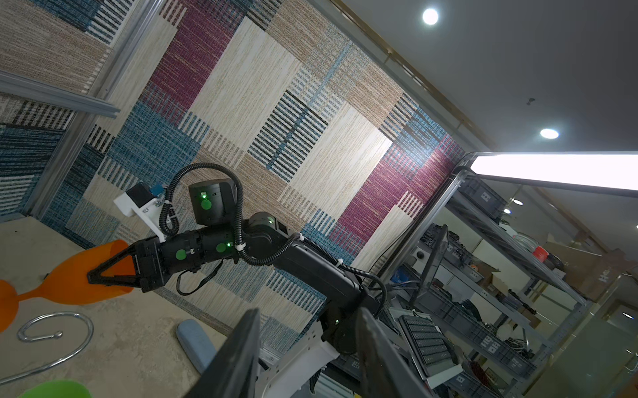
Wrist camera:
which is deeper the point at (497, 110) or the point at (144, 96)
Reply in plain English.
The point at (497, 110), it's more distant.
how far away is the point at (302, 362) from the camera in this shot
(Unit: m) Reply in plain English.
The point at (302, 362) sits about 0.438 meters away.
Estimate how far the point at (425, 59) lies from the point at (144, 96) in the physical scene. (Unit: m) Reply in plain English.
approx 2.453 meters
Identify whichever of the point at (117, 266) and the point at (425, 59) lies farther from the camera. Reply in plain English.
I think the point at (425, 59).
